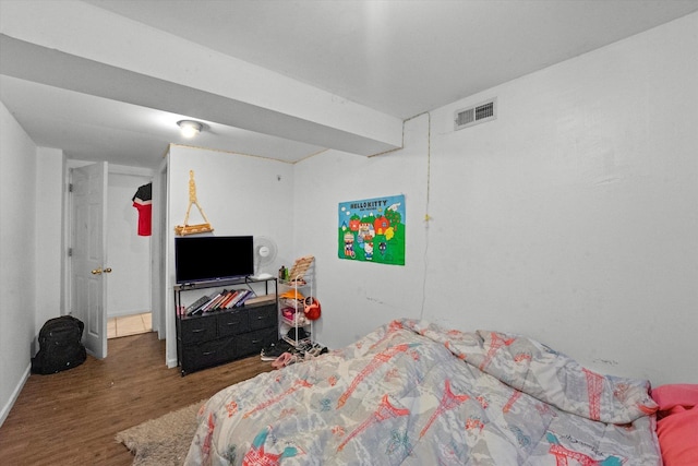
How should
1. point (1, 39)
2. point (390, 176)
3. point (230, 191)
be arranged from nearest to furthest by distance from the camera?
point (1, 39) < point (390, 176) < point (230, 191)

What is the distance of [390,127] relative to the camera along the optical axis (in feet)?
8.63

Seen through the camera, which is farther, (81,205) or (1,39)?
(81,205)

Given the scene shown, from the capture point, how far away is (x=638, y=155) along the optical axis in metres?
1.55

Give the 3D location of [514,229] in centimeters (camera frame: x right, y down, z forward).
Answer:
(111, -2, 202)

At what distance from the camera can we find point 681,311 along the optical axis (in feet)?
4.72

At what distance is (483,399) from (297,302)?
2.43 metres

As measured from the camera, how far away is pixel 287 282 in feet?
12.5

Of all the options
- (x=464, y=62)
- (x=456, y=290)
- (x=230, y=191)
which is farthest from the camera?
(x=230, y=191)

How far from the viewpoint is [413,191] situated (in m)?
2.64

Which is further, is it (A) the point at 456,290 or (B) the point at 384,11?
(A) the point at 456,290

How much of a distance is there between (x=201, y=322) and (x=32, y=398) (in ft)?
4.69

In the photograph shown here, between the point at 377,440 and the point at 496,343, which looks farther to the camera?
the point at 496,343

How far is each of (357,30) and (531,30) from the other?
35.1 inches

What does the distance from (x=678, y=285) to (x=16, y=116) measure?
15.5 ft

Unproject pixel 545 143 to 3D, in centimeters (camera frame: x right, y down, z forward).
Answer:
(124, -56, 188)

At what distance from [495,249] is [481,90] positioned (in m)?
1.15

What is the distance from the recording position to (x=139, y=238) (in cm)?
512

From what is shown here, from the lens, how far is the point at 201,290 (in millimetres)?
3518

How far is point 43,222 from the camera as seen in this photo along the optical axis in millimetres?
3529

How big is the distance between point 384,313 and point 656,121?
230 cm

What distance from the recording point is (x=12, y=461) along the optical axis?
192 centimetres

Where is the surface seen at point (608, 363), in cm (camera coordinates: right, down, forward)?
(143, 72, 165)
